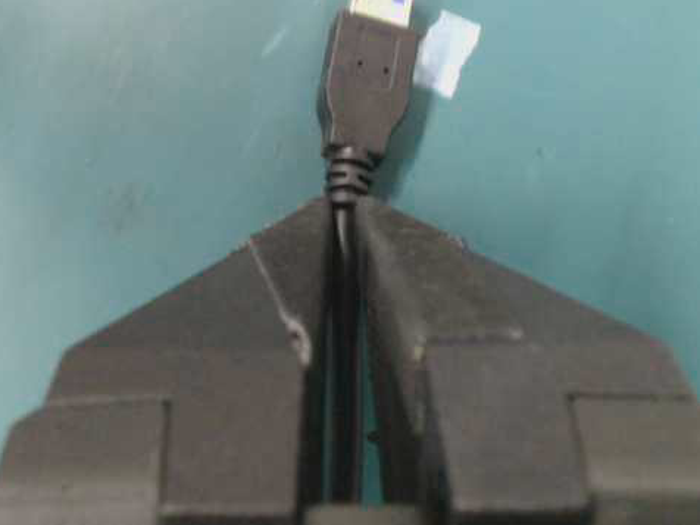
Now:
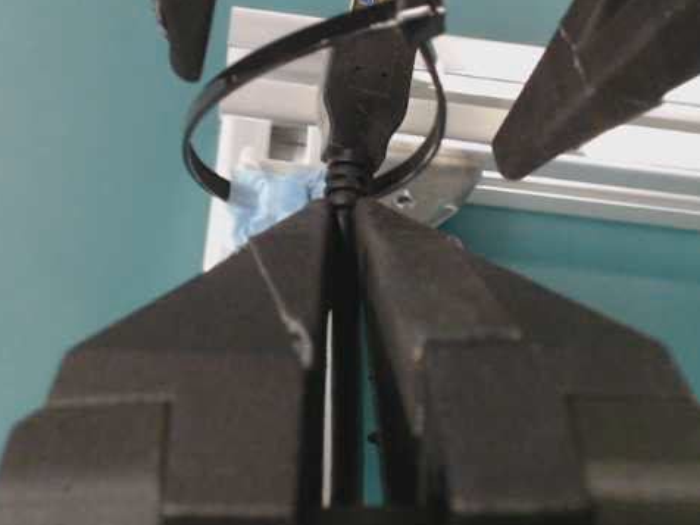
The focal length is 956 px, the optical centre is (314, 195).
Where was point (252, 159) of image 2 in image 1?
out of view
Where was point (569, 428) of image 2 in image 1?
on the gripper
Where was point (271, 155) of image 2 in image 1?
out of view
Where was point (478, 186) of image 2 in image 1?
out of view
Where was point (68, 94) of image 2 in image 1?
out of view
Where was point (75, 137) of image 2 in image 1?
out of view
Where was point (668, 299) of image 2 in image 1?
out of view
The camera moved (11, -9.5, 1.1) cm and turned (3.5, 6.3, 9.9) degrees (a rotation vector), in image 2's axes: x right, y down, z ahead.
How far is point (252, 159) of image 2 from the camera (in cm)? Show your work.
Same point in image 1: out of view, so can't triangulate
Depth ≈ 19.1 cm
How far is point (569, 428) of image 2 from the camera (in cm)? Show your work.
Same point in image 1: it moves with the camera, so can't triangulate
Depth ≈ 7.0 cm
